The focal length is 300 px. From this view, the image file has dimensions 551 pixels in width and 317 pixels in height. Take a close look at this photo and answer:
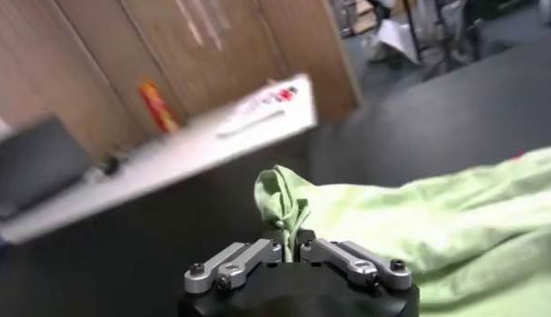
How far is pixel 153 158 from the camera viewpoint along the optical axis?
3.092ft

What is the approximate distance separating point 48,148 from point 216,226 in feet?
3.151

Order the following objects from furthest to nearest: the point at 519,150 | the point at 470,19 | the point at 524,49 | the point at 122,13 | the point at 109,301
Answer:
the point at 470,19 → the point at 122,13 → the point at 524,49 → the point at 109,301 → the point at 519,150

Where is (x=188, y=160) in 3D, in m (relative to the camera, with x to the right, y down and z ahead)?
(-0.223, 0.005, 0.776)

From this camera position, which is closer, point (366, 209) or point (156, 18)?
point (366, 209)

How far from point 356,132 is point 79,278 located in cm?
50.7

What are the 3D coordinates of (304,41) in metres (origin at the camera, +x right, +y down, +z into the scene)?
(0.105, -0.422, 1.096)

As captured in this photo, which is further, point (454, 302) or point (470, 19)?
point (470, 19)

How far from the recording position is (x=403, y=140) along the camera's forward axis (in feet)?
1.345

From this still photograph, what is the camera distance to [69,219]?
0.795m

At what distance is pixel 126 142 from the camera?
5.380ft

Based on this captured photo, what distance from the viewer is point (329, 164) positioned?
442 mm

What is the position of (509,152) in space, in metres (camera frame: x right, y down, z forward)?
(0.239, -0.006, 0.306)

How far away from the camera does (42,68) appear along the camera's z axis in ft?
4.727

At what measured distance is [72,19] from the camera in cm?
141.6

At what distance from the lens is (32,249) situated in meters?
0.708

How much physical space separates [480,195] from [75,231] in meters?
0.780

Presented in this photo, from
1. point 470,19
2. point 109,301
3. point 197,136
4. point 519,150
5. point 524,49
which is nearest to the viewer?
point 519,150

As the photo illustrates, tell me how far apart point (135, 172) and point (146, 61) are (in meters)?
0.597

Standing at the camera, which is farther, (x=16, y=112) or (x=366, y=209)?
(x=16, y=112)

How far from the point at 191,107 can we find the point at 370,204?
1198 mm

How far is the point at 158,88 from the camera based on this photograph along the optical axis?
1.321 metres

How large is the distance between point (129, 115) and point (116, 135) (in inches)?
5.64
